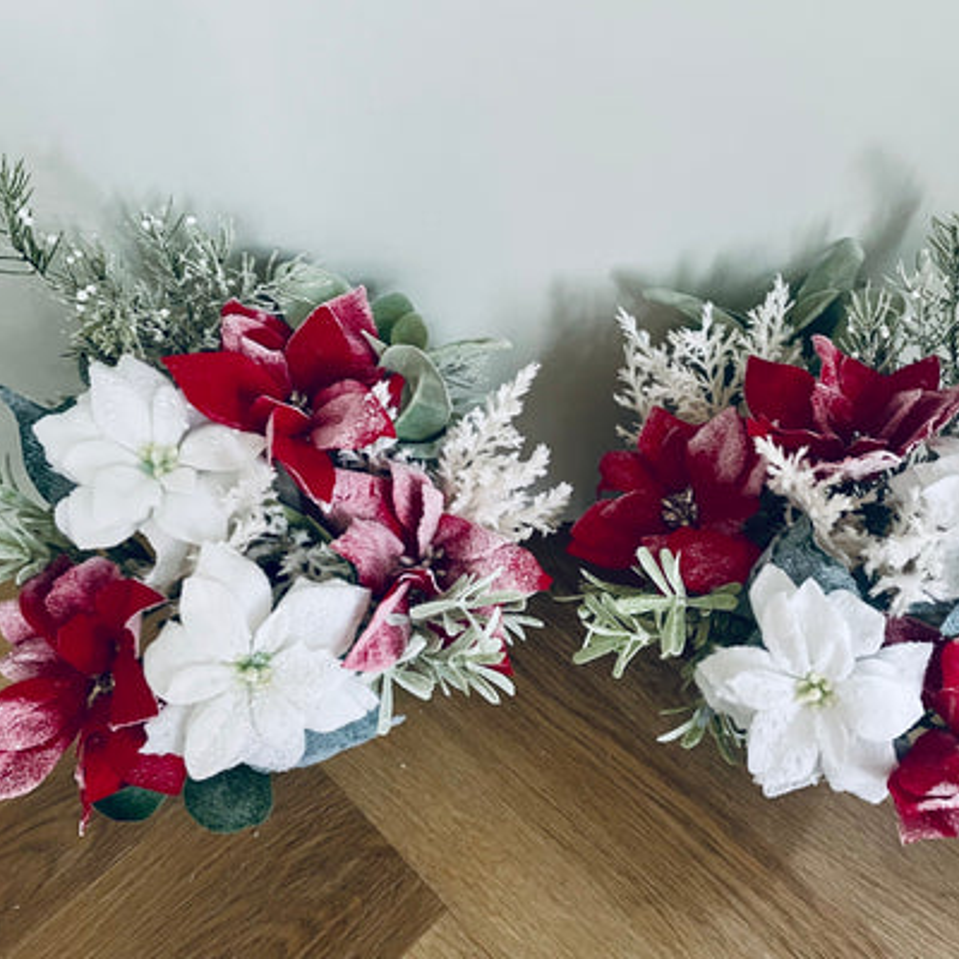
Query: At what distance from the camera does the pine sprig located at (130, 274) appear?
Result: The camera sees the pine sprig located at (130, 274) at a depth of 71.0 cm.
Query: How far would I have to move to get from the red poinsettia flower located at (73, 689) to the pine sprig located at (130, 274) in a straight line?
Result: The red poinsettia flower located at (73, 689) and the pine sprig located at (130, 274) sit about 21.5 cm from each other.
